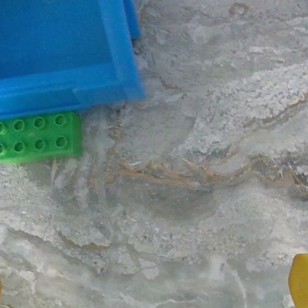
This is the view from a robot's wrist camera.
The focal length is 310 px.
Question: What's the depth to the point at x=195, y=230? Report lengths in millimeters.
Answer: 217 mm

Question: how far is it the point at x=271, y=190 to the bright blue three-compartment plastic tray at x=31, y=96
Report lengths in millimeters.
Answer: 173 mm

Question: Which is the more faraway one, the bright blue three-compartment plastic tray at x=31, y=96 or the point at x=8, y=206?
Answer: the point at x=8, y=206

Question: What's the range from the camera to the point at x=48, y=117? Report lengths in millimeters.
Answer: 222 mm

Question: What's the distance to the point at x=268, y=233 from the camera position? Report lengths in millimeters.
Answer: 211 mm

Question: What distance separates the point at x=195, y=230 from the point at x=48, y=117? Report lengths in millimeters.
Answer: 133 mm

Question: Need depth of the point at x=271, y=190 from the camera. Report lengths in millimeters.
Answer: 216 mm

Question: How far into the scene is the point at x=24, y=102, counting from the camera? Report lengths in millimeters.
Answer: 203 mm

